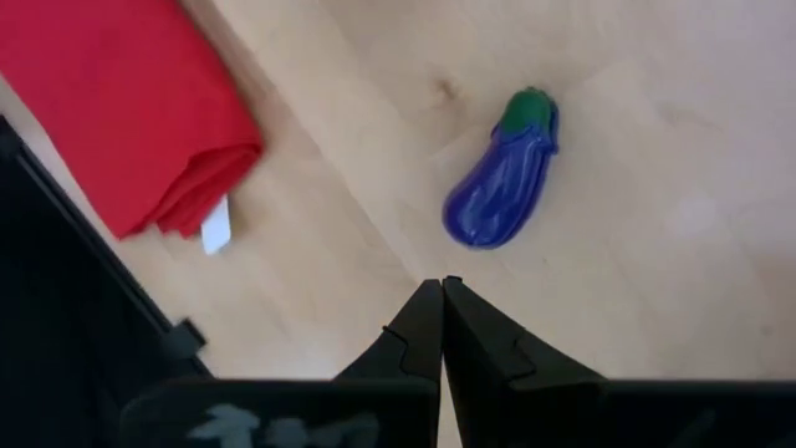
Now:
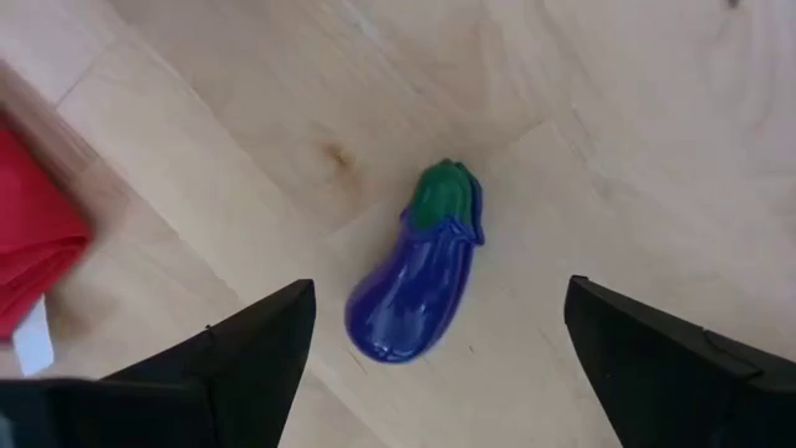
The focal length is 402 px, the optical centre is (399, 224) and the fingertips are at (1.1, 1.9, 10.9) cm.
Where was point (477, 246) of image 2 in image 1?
[552, 154]
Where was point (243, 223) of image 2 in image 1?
[370, 142]
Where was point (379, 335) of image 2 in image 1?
[469, 222]
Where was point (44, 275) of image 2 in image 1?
[231, 175]
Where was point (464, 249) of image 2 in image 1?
[541, 154]
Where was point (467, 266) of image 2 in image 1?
[543, 169]
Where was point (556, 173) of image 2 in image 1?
[625, 103]
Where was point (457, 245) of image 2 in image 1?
[535, 149]
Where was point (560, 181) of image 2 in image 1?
[628, 109]
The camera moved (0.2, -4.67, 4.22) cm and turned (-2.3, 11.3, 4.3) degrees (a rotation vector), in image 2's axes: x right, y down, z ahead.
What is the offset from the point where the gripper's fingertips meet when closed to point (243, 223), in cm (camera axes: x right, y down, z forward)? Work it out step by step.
In image 1: (370, 142)
Lens distortion: small
Without the rotation = (370, 142) rotated by (2.3, -11.3, -4.3) degrees = (280, 127)
Parallax in y = 127 - 223 = -96 px
Pixels from centre = 127 - 224 = -97 px
Depth = (focal length · move down - pixels from centre · move ahead) / parallax = (402 · (-4.67) - (-97) · 4.22) / (-96) = (-1877.34 - (-409.34)) / (-96) = -1468 / (-96) = 15.3 cm
Right of the camera = (x - centre x) · depth / focal length = (243 - 399) · 15.3 / 402 = -5.9 cm
Down from the camera = (y - centre y) · depth / focal length = (223 - 224) · 15.3 / 402 = 0.0 cm
Offset = (right, down, depth) - fingertips = (-5.9, 0.0, 15.3) - (1.1, 1.9, 10.9) = (-7.0, -1.9, 4.4) cm
Between the fingers? no
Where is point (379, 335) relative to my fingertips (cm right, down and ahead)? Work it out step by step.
In image 1: (469, 222)
Lens distortion: small
Without the rotation = (469, 222) rotated by (2.3, -11.3, -4.3) degrees = (388, 204)
Parallax in y = 204 - 335 = -131 px
Pixels from centre = 204 - 224 = -20 px
Depth = (focal length · move down - pixels from centre · move ahead) / parallax = (402 · (-4.67) - (-20) · 4.22) / (-131) = (-1877.34 - (-84.4)) / (-131) = -1792.94 / (-131) = 13.7 cm
Right of the camera = (x - centre x) · depth / focal length = (379 - 399) · 13.7 / 402 = -0.7 cm
Down from the camera = (y - centre y) · depth / focal length = (335 - 224) · 13.7 / 402 = 3.8 cm
Offset = (right, down, depth) - fingertips = (-0.7, 3.8, 13.7) - (1.1, 1.9, 10.9) = (-1.8, 1.9, 2.8) cm
Between the fingers? no
